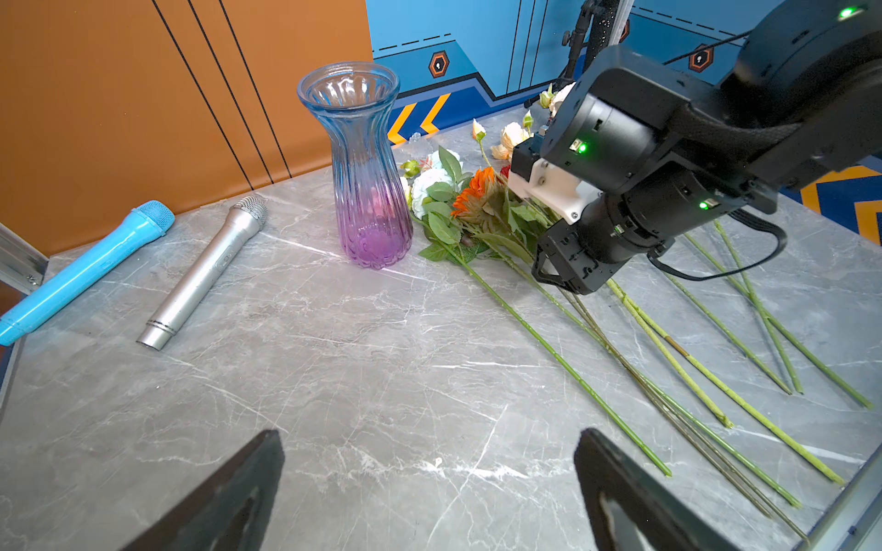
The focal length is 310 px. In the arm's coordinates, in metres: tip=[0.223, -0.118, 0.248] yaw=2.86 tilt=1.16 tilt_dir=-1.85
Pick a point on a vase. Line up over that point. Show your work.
Vase: pixel (347, 92)
Going straight down, the gripper lands at: (433, 510)
Gap right in the image ≈ -0.092 m
Gap up in the image ≈ 0.327 m
Image right, in the arm's axes = (cos(yaw), sin(yaw)) = (cos(2.86), sin(2.86)) = (-0.961, 0.278)
Image up, in the arm's axes = (-sin(yaw), cos(yaw)) = (-0.278, -0.961)
Move = gap right * image right + gap up * image up = -0.092 * (-0.961, 0.278) + 0.327 * (-0.278, -0.961) = (-0.002, -0.340) m
New position = tip + move = (0.223, -0.118) + (-0.002, -0.340) = (0.221, -0.458) m
Length of the move = sqrt((-0.002)^2 + (-0.340)^2) = 0.340 m
Lined up already (within 0.02 m)? 0.340 >= 0.02, so no
